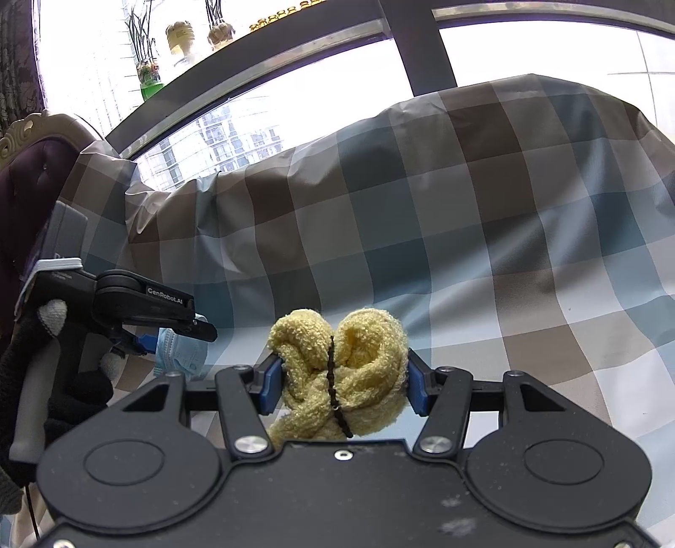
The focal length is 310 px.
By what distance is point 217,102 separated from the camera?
58.3 cm

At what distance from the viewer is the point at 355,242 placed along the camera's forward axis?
0.334 metres

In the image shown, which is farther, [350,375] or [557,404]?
[350,375]

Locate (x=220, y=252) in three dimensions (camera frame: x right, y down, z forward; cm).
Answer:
(-16.4, -3.3, 39.0)

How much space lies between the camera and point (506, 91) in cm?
27.4

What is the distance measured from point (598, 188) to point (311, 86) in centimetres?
51.8

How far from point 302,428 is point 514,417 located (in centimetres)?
7.7

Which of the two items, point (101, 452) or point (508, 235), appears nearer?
point (101, 452)

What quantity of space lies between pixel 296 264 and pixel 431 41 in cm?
37.0

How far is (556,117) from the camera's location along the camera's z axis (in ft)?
0.845

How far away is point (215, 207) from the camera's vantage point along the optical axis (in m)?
0.390

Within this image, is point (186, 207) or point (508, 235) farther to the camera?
point (186, 207)

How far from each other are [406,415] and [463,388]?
0.137 m

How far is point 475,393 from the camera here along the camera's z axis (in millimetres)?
83

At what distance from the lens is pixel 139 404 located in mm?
68

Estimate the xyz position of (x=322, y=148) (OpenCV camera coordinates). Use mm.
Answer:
(-26, -146, 338)

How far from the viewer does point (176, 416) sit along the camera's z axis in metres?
0.064
